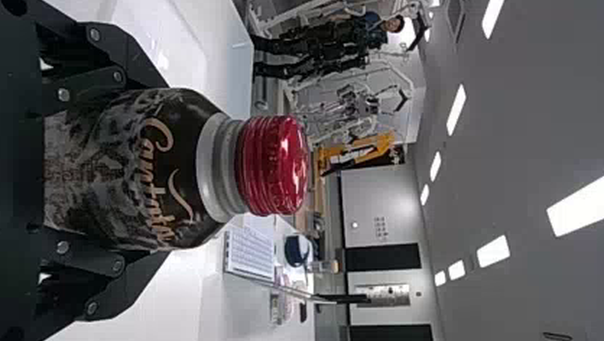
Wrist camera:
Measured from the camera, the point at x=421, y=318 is 707 cm away.
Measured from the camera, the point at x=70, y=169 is 12 cm away.
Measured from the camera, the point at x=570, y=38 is 248 cm away.
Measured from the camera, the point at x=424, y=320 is 705 cm away.
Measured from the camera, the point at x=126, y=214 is 11 cm away.
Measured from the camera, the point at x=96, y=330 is 32 cm away.
